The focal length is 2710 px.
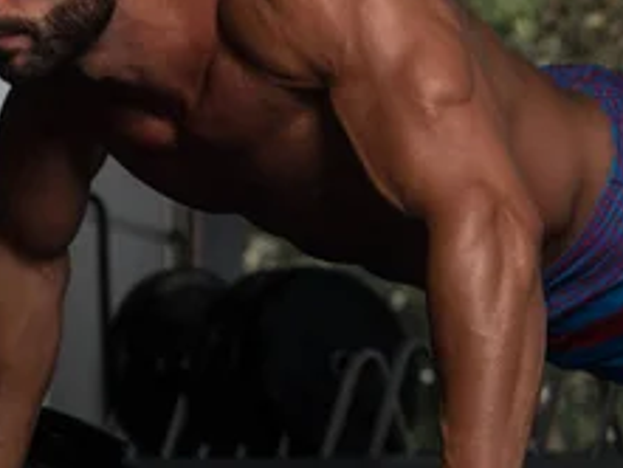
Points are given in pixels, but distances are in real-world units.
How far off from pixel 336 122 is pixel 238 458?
2.60 meters

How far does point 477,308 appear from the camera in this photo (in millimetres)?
2246

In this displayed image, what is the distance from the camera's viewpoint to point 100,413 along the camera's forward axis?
5.59m

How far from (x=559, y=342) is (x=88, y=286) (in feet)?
9.48

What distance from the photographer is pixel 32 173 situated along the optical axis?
2.75 metres

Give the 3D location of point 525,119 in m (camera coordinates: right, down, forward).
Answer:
(0.21, -0.11, 2.62)

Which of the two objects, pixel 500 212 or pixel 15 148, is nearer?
pixel 500 212

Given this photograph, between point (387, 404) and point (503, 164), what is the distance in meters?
2.64

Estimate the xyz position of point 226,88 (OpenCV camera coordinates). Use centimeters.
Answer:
(-8, -13, 252)

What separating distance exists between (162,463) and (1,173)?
7.66ft

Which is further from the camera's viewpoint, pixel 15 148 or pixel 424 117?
pixel 15 148

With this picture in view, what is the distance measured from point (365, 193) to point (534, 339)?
0.37 meters

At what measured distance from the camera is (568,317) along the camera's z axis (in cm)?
280

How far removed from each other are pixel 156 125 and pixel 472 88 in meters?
0.43

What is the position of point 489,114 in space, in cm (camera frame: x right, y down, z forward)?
(15, -10, 233)

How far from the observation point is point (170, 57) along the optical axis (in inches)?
99.0

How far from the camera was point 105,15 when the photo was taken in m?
2.45

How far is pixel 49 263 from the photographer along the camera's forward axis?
2805 millimetres

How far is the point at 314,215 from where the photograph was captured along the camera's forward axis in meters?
2.67

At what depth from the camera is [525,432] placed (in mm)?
2291
